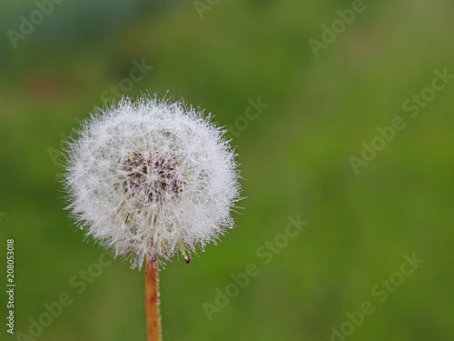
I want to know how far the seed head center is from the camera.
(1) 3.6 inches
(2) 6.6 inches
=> 2
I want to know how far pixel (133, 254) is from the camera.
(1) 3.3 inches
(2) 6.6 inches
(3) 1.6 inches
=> 2
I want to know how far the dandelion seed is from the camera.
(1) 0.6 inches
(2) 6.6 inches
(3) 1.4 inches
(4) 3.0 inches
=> 2
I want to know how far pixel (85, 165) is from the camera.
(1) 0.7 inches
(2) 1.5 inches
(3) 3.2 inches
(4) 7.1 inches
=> 4
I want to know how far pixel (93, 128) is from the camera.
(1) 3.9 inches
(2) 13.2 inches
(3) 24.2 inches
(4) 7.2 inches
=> 4
